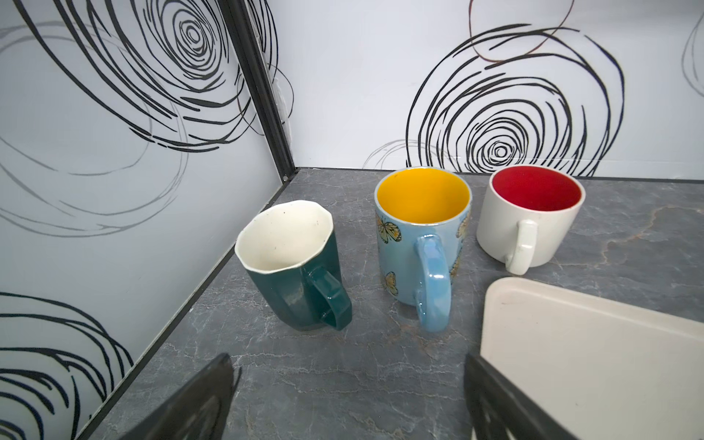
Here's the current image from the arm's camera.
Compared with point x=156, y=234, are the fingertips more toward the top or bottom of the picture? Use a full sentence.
The fingertips are closer to the bottom edge than point x=156, y=234.
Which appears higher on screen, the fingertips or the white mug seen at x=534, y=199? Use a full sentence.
In the camera image, the white mug seen at x=534, y=199 appears higher than the fingertips.
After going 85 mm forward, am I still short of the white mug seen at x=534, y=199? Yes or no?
Yes.
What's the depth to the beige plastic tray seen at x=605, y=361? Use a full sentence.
The beige plastic tray is at a depth of 206 mm.
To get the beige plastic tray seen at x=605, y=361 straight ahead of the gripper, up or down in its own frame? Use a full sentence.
For pointing at the beige plastic tray seen at x=605, y=361, the required vertical shift in gripper coordinates is down.
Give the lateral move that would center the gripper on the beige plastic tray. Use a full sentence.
The TCP must translate sideways to align with the beige plastic tray, by 217 mm to the right.
